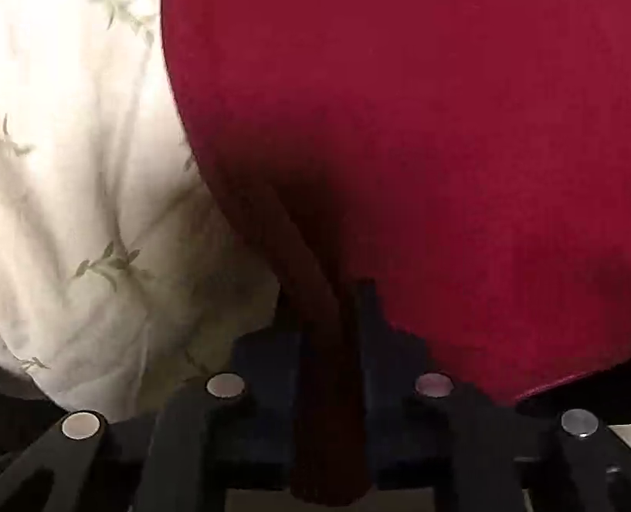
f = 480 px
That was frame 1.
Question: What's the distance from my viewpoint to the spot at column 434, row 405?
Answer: 3.0 inches

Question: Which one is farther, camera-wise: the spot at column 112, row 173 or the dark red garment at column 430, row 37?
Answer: The dark red garment at column 430, row 37

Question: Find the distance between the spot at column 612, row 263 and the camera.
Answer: 5.9 inches

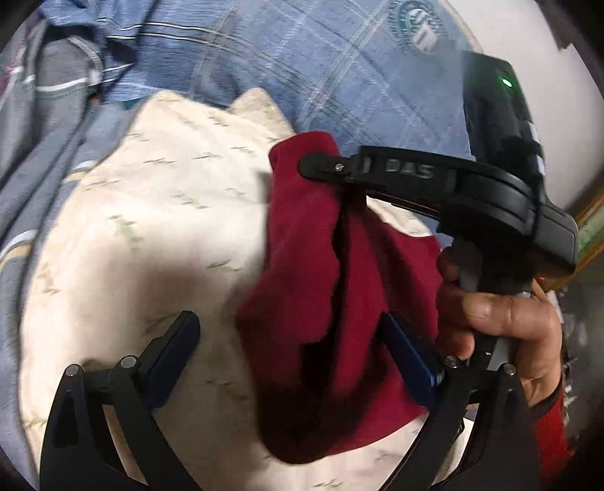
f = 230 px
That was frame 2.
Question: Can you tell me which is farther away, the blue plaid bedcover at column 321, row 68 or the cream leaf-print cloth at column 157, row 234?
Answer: The blue plaid bedcover

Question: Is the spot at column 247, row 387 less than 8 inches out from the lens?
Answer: Yes

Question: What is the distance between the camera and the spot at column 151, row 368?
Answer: 2.6 inches

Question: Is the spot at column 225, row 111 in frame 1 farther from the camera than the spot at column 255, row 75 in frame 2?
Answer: No

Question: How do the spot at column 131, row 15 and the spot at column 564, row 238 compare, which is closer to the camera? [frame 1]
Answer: The spot at column 131, row 15

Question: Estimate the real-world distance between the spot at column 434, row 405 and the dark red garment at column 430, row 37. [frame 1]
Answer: 4.9 inches

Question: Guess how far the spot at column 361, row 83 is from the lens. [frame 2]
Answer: 10.3 inches

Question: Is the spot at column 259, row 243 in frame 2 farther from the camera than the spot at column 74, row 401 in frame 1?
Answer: Yes

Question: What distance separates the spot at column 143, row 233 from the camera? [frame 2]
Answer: 4.8 inches

